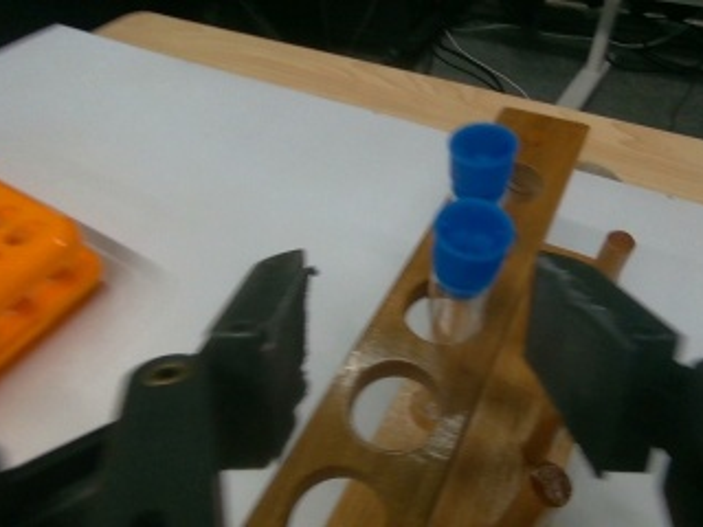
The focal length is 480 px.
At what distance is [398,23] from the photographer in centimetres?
146.9

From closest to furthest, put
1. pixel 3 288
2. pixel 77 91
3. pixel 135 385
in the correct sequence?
pixel 135 385, pixel 3 288, pixel 77 91

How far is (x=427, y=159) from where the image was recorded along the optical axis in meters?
0.311

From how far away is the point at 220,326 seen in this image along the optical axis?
75mm

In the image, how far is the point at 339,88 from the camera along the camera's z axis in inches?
16.54

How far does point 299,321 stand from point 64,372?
7.75 inches

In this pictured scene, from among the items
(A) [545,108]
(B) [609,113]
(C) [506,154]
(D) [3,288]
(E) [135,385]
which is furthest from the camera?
(B) [609,113]

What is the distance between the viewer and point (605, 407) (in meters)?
0.071

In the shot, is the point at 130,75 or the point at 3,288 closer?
the point at 3,288

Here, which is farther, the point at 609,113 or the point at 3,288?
the point at 609,113

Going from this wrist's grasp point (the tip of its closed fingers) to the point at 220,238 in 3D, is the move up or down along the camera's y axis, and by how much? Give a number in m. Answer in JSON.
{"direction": "up", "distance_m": 0.021}

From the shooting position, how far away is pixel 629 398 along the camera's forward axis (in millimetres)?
67

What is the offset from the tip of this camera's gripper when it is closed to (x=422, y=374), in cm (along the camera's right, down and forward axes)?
(0.5, 2.2, 0.8)

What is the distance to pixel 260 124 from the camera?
1.176 ft

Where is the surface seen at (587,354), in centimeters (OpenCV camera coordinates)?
(3.8, 1.5, 7.5)

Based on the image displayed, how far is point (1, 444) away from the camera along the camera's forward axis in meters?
0.213

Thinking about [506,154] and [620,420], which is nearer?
[620,420]

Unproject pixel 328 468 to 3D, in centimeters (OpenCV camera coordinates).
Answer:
(-0.5, 4.6, 10.8)

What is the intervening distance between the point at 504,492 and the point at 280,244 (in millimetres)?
171

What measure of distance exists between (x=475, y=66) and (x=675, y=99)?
62.1 centimetres

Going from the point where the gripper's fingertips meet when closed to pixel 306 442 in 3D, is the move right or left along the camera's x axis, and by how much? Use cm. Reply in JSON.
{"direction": "left", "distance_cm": 2.4}

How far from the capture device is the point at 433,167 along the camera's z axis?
0.304 meters

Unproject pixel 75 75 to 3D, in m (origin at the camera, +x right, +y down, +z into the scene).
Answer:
(-0.249, -0.170, 0.438)

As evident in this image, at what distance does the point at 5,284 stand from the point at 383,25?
1.470 metres

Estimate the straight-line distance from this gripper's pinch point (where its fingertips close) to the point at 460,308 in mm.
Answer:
13

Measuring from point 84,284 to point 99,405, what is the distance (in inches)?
2.51

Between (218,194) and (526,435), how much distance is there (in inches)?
8.99
